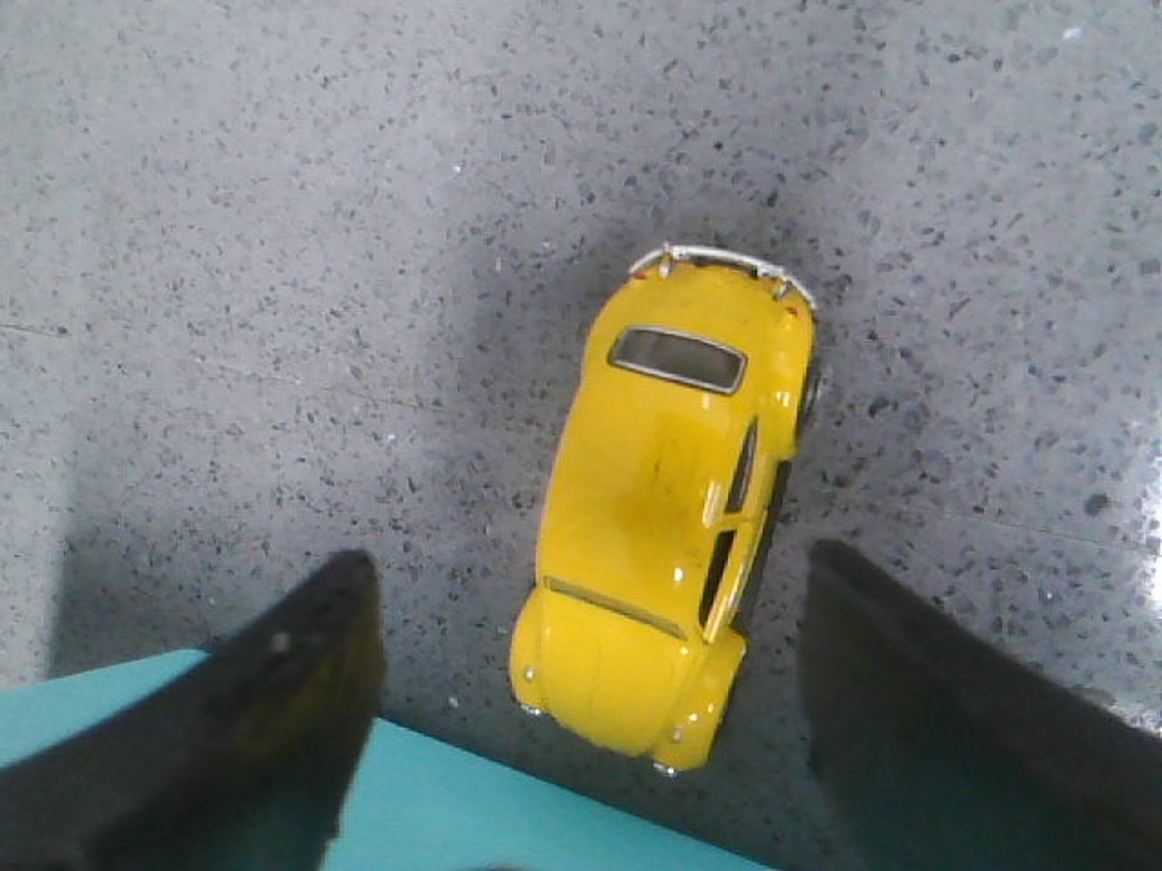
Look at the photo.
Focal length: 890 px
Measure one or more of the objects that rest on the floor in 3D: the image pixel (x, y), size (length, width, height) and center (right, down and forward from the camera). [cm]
yellow toy car: [694, 398]; [10.1, 4.3, 3.8]; [1.7, 1.2, 18.1] cm

